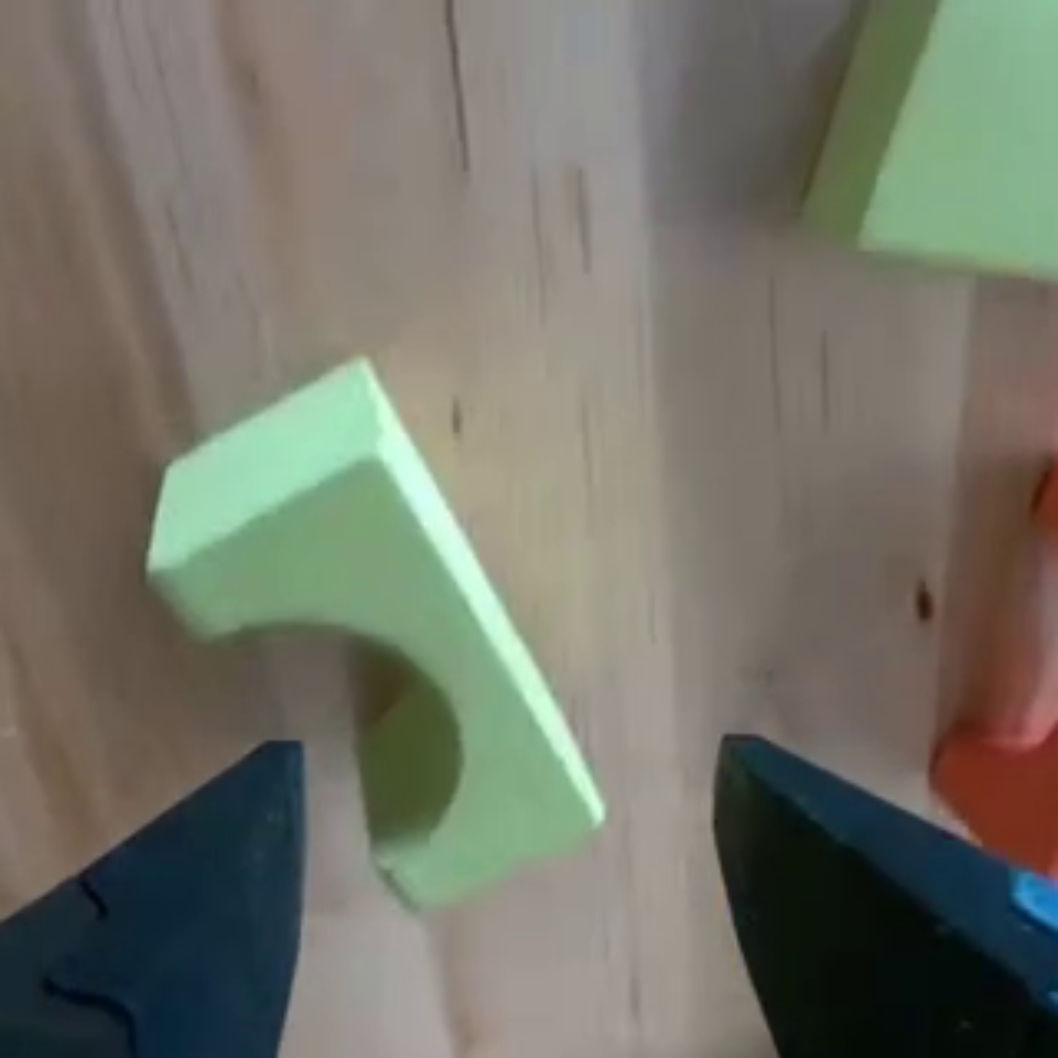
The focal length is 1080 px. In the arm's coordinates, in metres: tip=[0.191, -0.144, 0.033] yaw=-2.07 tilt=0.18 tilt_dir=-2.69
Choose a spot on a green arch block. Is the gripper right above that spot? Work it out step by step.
Green arch block: at (375, 629)
Spot straight below the gripper: (485, 686)
Offset right in the image ≈ -0.014 m
Offset up in the image ≈ 0.008 m
Image right, in the arm's axes = (cos(yaw), sin(yaw)) = (cos(-2.07), sin(-2.07)) = (-0.479, -0.878)
Image up, in the arm's axes = (-sin(yaw), cos(yaw)) = (0.878, -0.479)
Move = offset right × image right + offset up × image up = -0.014 × (-0.479, -0.878) + 0.008 × (0.878, -0.479) = (0.014, 0.008) m
New position = tip + move = (0.191, -0.144) + (0.014, 0.008) = (0.205, -0.136) m
Distance to move = √(0.014² + 0.008²) = 0.016 m
Lined up (within 0.02 m)? 0.016 < 0.02, so yes
